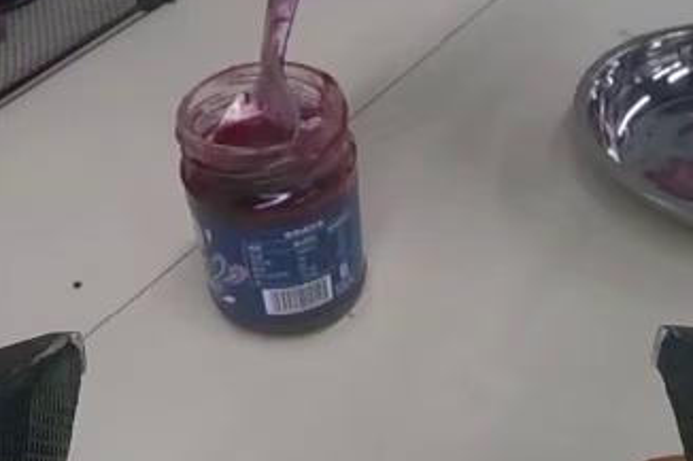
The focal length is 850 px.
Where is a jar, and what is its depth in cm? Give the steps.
Position in the image: (273, 194)
Edge pixels: (190, 206), (357, 189)
Apparent size = √((357 - 190)² + (206 - 189)²) = 168 px
Actual size ≈ 5.4 cm
Depth = focal length × actual size / apparent size = 850 × 5.4 / 168 = 27.3 cm
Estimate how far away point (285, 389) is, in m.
0.29
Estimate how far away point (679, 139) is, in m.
0.35
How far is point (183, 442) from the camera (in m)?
0.28
